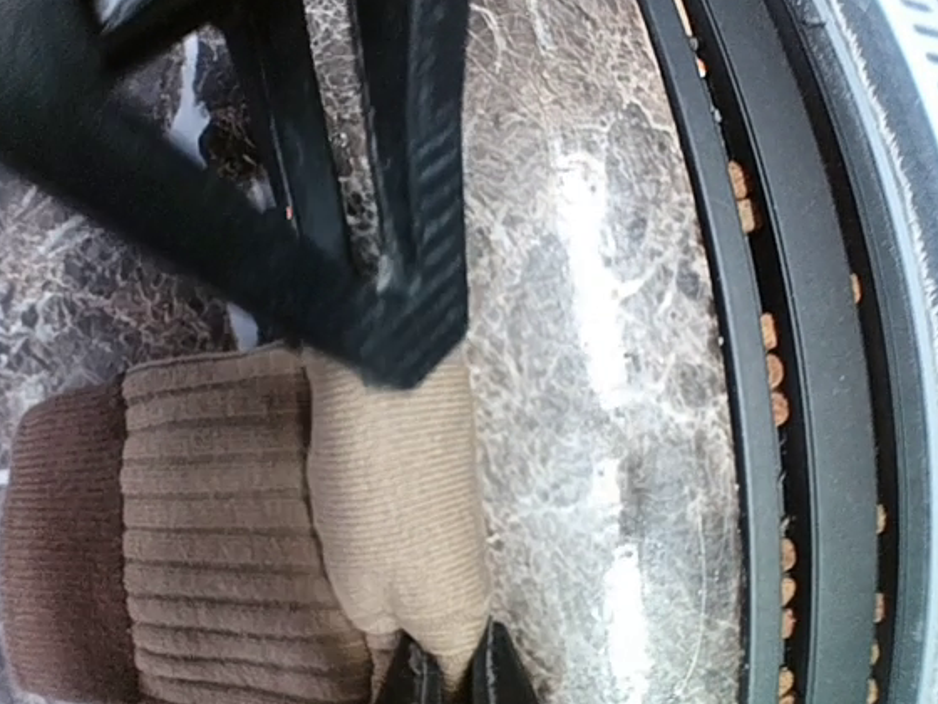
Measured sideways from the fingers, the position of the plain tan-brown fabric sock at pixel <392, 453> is 1.0 centimeters to the left.
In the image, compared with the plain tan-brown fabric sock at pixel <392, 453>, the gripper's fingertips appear lower.
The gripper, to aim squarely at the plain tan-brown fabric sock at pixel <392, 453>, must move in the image up.
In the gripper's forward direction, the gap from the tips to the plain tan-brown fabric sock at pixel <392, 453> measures 0.6 centimeters.
